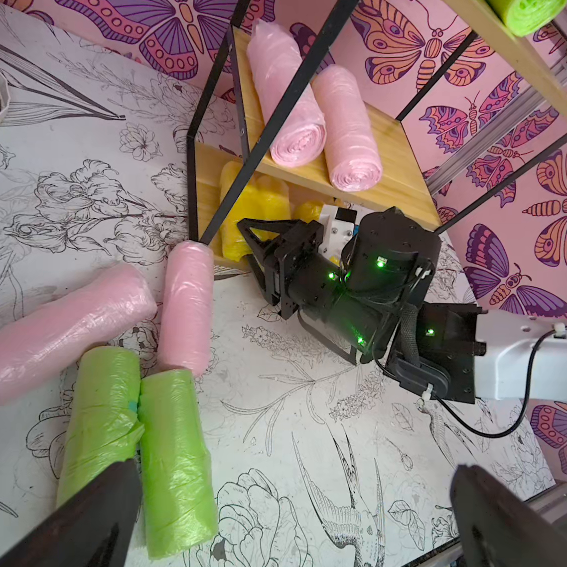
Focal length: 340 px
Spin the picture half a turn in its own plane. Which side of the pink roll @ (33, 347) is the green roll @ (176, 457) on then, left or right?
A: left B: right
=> A: left
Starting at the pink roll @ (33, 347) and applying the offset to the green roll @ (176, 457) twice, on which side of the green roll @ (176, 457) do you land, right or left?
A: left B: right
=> B: right
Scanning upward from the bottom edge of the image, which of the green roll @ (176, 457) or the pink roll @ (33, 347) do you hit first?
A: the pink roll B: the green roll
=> B: the green roll
